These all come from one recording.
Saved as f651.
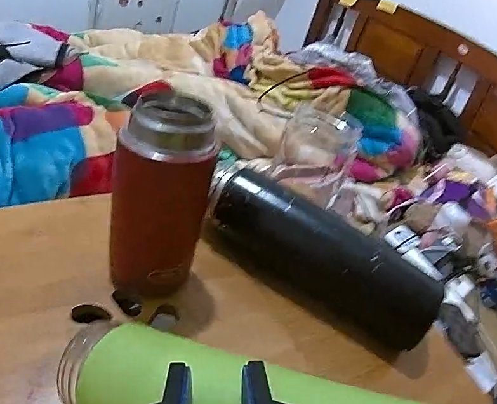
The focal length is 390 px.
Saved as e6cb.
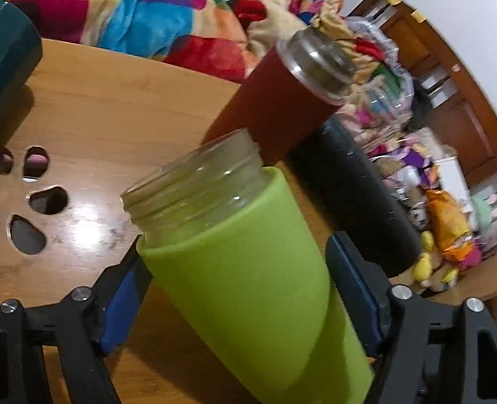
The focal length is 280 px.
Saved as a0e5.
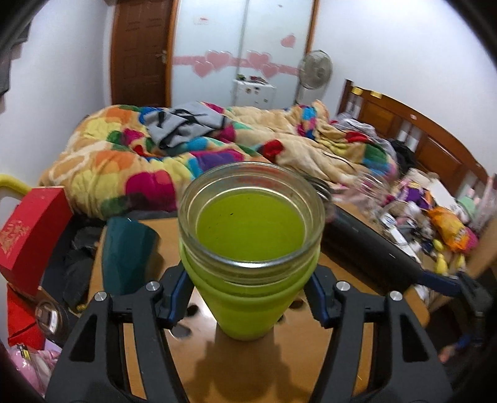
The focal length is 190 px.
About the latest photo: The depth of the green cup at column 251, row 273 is 63 millimetres.
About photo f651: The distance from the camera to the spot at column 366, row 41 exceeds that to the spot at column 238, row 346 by 1226 millimetres.
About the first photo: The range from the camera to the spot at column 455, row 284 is 638 millimetres.
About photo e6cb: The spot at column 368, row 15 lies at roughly 1265 millimetres from the camera.
